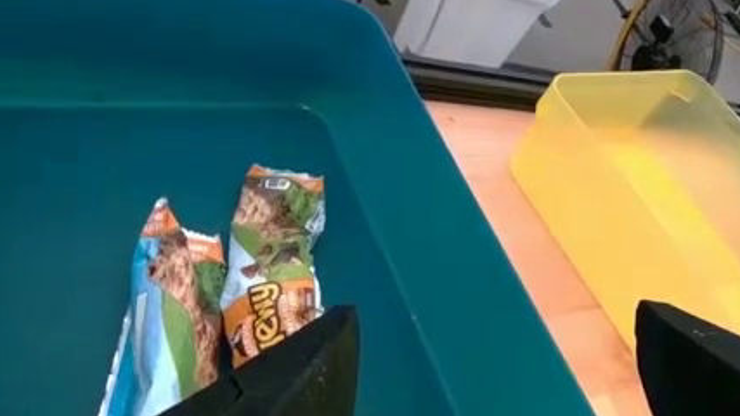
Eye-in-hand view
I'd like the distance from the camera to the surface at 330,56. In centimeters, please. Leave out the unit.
31.0

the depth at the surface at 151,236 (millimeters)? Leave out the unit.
230

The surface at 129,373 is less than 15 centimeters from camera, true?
Nope

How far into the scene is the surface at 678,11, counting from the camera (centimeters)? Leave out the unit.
178.4

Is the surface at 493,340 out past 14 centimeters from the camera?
Yep

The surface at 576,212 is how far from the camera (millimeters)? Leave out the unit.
324

